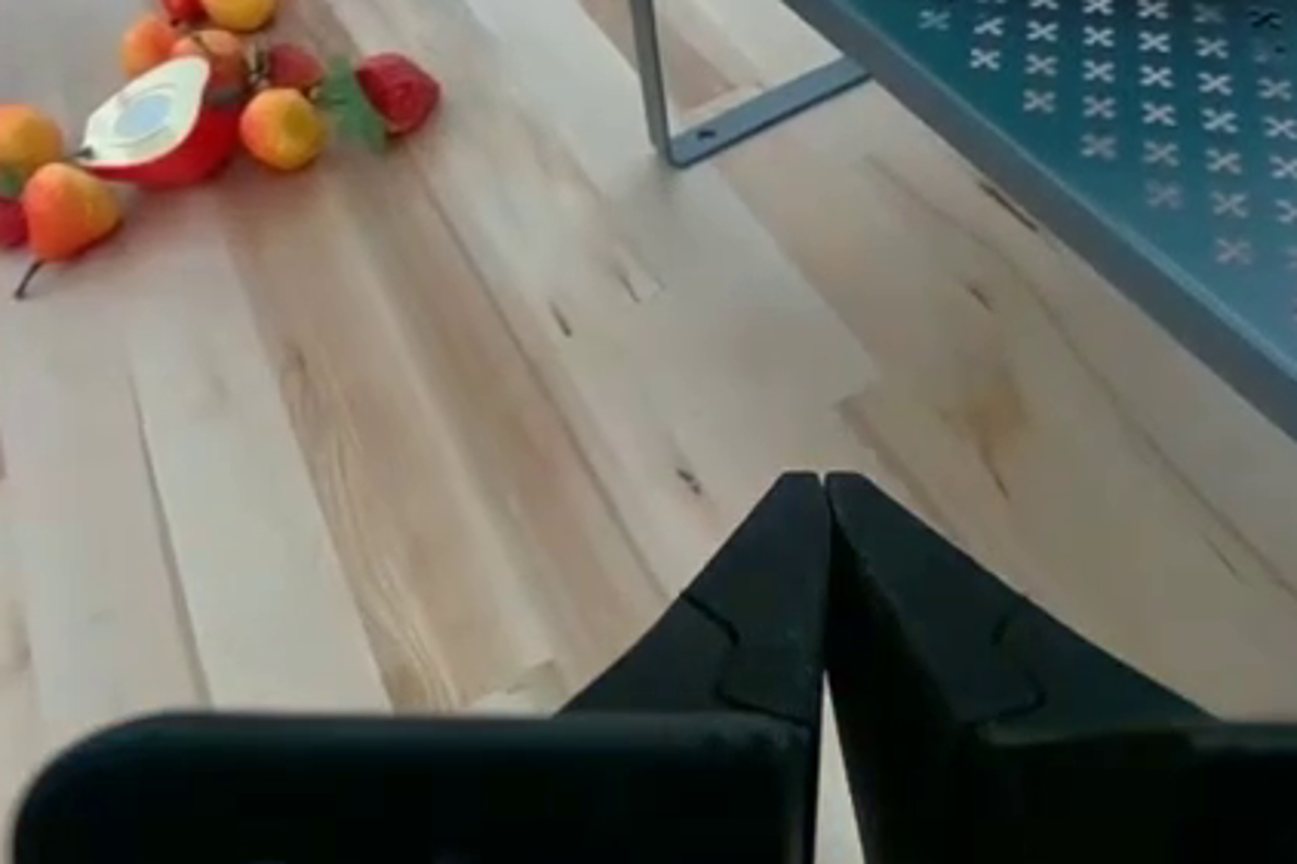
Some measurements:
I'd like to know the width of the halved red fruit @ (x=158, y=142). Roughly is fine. roughly 5cm
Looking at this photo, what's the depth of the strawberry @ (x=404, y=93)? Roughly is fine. roughly 39cm
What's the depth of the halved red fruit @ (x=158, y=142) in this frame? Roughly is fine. roughly 37cm
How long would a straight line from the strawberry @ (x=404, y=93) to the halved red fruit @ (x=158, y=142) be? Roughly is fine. roughly 9cm
